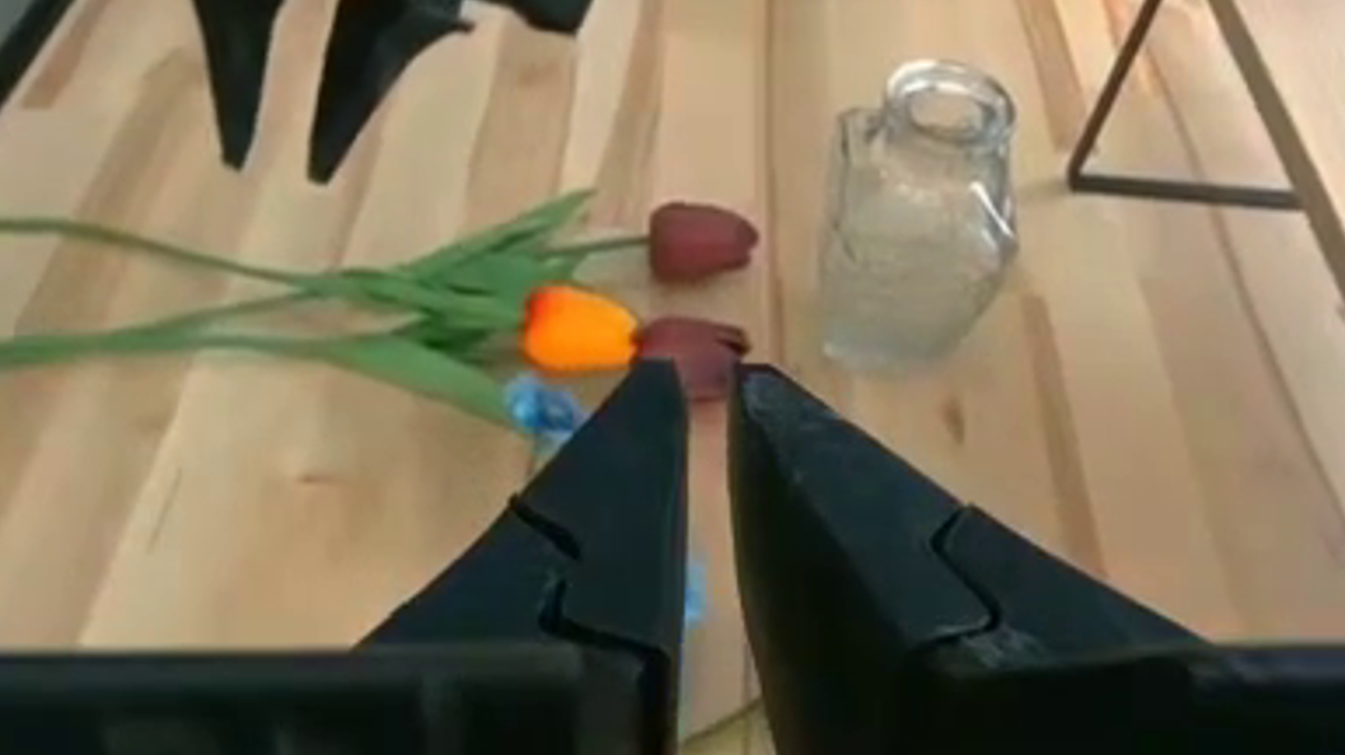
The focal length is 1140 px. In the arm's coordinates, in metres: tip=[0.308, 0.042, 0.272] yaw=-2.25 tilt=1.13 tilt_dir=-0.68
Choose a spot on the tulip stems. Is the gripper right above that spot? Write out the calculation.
Tulip stems: pixel (148, 340)
Going straight down, the gripper lands: below the image
Gap right in the image ≈ -0.202 m
Gap up in the image ≈ 0.221 m
Image right, in the arm's axes = (cos(yaw), sin(yaw)) = (cos(-2.25), sin(-2.25)) = (-0.628, -0.778)
Image up, in the arm's axes = (-sin(yaw), cos(yaw)) = (0.778, -0.628)
Move = gap right × image right + gap up × image up = -0.202 × (-0.628, -0.778) + 0.221 × (0.778, -0.628) = (0.299, 0.018) m
Target = tip + move = (0.308, 0.042) + (0.299, 0.018) = (0.607, 0.060) m
Length of the move = √(0.299² + 0.018²) = 0.300 m
Lined up (within 0.02 m)? 0.300 ≥ 0.02, so no
